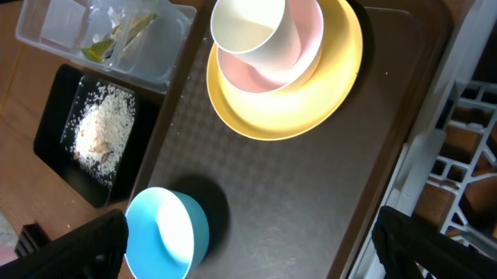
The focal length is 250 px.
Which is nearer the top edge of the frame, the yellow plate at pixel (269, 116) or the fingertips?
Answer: the yellow plate at pixel (269, 116)
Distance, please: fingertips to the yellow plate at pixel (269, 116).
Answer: about 21.3 centimetres
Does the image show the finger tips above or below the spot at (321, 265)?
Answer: above
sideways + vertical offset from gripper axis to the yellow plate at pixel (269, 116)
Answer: 2.6 centimetres to the right and 2.9 centimetres down
